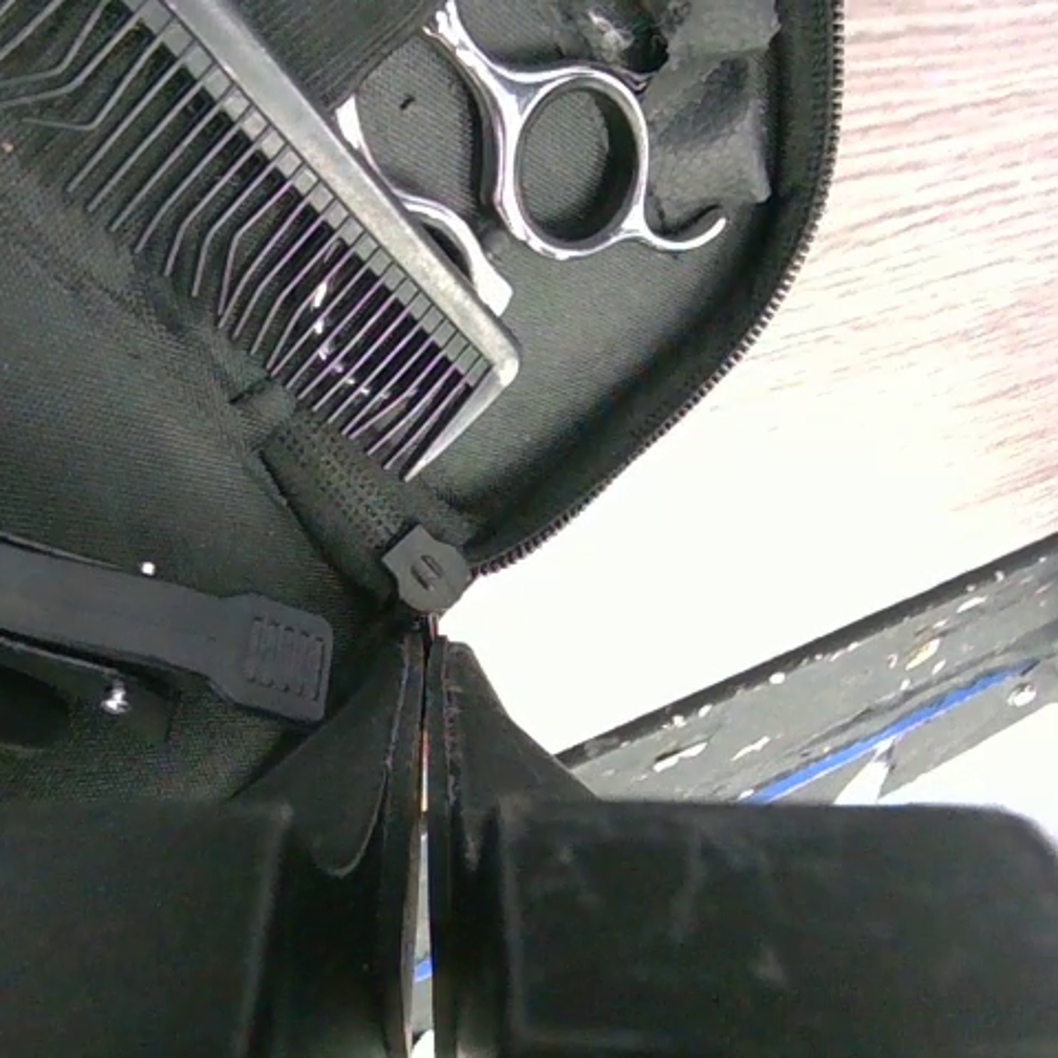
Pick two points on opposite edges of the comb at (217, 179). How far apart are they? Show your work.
True span ≈ 2.7 cm
Opposite edges: (139, 258), (301, 96)
Span in the image = √((301 − 139)² + (258 − 96)²) = 229 px
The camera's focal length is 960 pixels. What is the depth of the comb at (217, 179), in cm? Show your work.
Distance = focal length × true span ÷ span in the image = 960 × 2.7 ÷ 229 = 11.3 cm
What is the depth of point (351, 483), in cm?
13.7
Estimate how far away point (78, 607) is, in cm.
11.9
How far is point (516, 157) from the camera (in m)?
0.12
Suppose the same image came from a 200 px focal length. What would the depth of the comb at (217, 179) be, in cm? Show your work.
Distance = focal length × true span ÷ span in the image = 200 × 2.7 ÷ 229 = 2.4 cm
